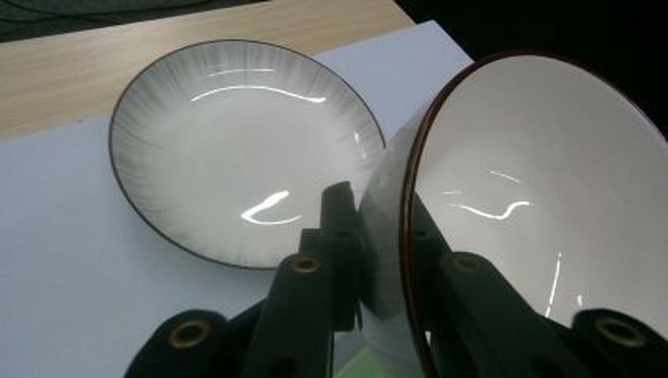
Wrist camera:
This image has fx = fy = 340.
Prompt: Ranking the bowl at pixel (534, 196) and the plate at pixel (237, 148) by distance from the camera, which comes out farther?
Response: The plate

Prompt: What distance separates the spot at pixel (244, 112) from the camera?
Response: 259 mm

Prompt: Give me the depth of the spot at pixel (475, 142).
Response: 115 mm

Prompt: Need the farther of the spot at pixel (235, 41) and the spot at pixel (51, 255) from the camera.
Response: The spot at pixel (235, 41)

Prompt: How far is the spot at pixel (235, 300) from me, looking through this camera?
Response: 202 mm

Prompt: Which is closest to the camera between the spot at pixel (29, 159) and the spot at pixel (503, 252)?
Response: The spot at pixel (503, 252)

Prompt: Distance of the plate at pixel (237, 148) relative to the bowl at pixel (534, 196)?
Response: 190 mm

